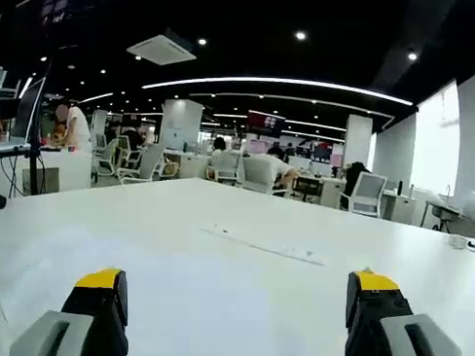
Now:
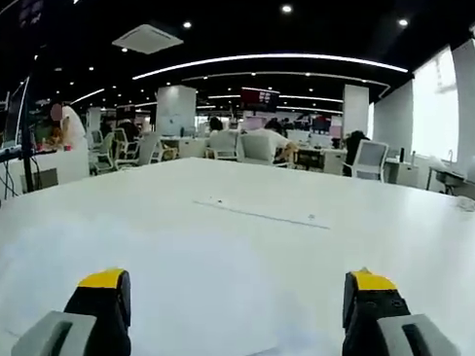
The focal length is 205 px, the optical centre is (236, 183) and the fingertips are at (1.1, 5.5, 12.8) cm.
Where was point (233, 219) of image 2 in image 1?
[234, 247]
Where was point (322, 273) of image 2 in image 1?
[318, 307]
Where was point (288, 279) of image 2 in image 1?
[288, 311]
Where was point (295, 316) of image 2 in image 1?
[293, 344]
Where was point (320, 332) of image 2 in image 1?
out of view
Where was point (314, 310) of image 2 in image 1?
[312, 339]
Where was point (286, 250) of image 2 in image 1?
[285, 284]
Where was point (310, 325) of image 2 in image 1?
[307, 352]
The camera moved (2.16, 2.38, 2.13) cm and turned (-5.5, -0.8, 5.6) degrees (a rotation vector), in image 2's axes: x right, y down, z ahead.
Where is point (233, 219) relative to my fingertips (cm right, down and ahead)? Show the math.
In image 1: (234, 247)
Lens distortion: small
Corrected for the turn = (234, 247) rotated by (5.5, 0.8, -5.6) degrees = (242, 226)
Shift in x = 242 - 233 = 9 px, too small to triangulate
Depth by eye ≈ 37.3 cm
Right of the camera ≈ -0.7 cm
Down from the camera ≈ 6.7 cm
From the fingertips = (right, down, depth) - fingertips = (-0.7, 6.7, 37.3) - (1.1, 5.5, 12.8) = (-1.8, 1.2, 24.5) cm
Between the fingers? no
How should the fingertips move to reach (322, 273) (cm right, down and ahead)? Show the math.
In image 1: (318, 307)
Lens distortion: too large to triangulate
Depth by eye ≈ 21.9 cm
Right of the camera ≈ 10.6 cm
Down from the camera ≈ 11.2 cm
From the fingertips = (right, down, depth) - fingertips = (10.6, 11.2, 21.9) - (1.1, 5.5, 12.8) = (9.5, 5.7, 9.1) cm
Between the fingers? no
